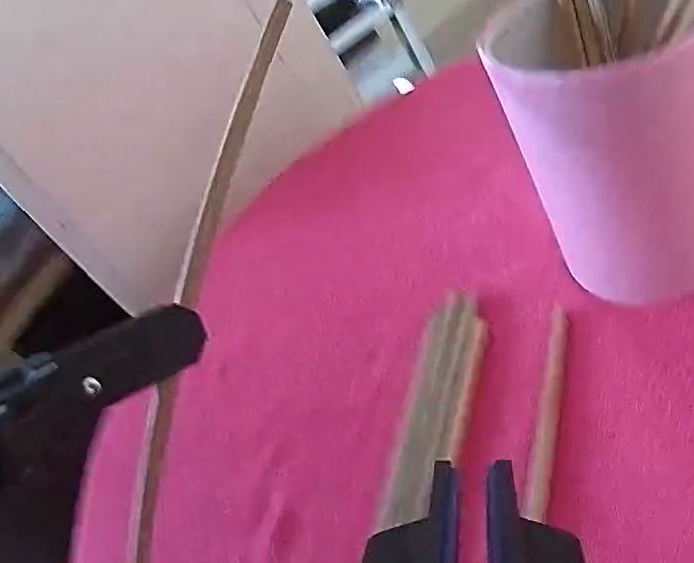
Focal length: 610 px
more remote of the surface at x=541, y=424 and the loose wooden chopsticks near x=439, y=369: The loose wooden chopsticks near x=439, y=369
sensor-to-surface at x=326, y=234 distance: 13 inches
the surface at x=393, y=471/the pink cylindrical holder near x=628, y=161 farther from lens: The surface at x=393, y=471
estimated depth of the surface at x=220, y=427: 11 inches
Euclidean distance the pink cylindrical holder near x=628, y=161 to the loose wooden chopsticks near x=439, y=369: 4 inches
greater camera distance (the surface at x=156, y=244, the surface at x=564, y=326): The surface at x=156, y=244
true distance the surface at x=541, y=424 to the surface at x=326, y=234: 7 inches
range to the surface at x=99, y=185: 18 inches
